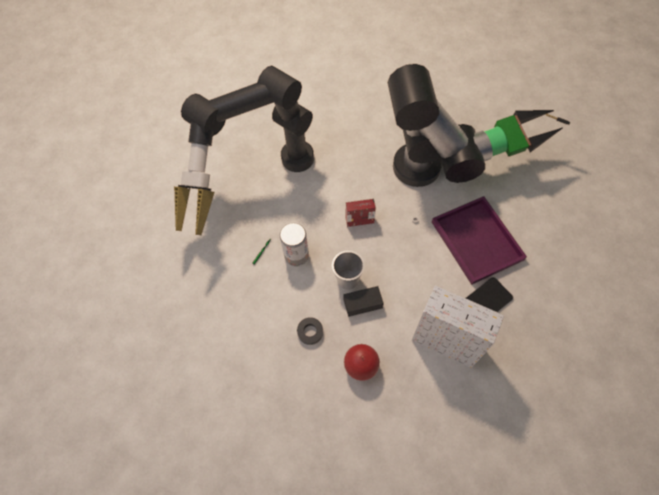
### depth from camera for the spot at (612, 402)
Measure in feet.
3.9 ft

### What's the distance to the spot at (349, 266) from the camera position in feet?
4.3 ft

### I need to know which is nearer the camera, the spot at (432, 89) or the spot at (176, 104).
the spot at (432, 89)

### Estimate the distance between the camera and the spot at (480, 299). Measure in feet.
4.2 ft

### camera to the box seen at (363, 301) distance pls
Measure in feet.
4.2 ft

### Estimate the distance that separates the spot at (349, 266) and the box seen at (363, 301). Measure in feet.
0.4 ft

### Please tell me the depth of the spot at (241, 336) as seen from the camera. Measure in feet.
4.2 ft

